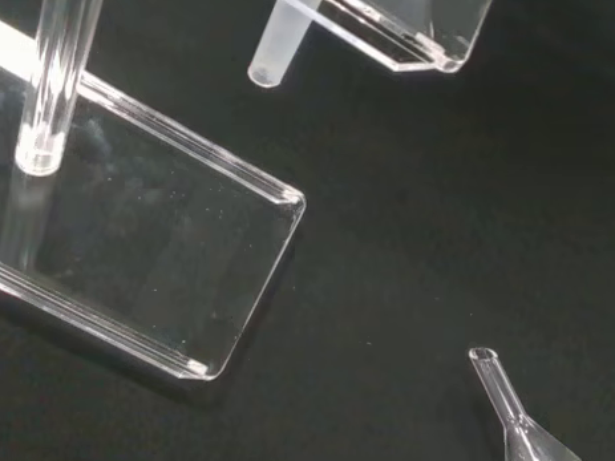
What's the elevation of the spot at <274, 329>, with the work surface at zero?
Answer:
0.0 inches
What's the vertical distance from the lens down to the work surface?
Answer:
11.8 inches
